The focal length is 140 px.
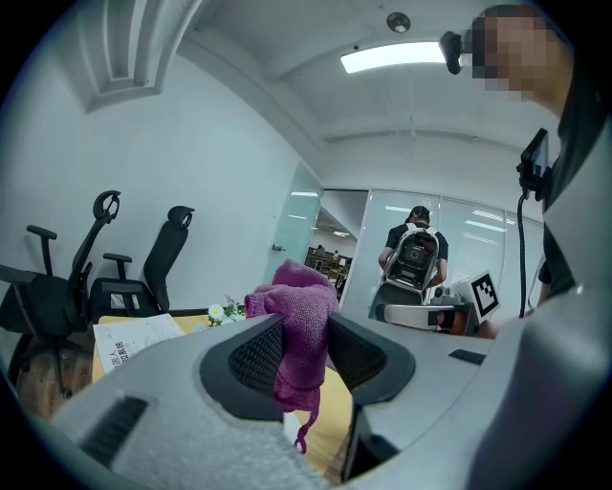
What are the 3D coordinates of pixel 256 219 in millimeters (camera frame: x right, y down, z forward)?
(-612, -283, 1741)

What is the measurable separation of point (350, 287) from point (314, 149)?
8.168ft

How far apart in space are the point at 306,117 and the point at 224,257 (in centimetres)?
262.7

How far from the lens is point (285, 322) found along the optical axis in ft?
0.308

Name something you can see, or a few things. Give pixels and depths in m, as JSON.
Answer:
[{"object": "cloth", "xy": [298, 321], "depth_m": 0.091}]

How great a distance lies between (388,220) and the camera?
2029mm

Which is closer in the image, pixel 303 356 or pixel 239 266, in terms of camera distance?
pixel 303 356

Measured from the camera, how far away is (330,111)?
202.0 centimetres

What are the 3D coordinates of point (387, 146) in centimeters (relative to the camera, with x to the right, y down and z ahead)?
(149.8, -174.7, 215.7)

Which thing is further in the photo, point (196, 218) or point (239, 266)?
point (239, 266)

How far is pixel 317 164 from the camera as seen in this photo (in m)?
2.562

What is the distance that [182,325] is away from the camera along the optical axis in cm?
35.5

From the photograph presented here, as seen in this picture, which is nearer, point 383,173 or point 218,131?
point 218,131

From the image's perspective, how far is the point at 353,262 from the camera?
2193 millimetres

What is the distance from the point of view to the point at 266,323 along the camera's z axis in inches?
3.20

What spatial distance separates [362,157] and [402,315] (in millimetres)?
2950

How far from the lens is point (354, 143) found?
2.521 m

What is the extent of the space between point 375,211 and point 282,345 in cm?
242.3
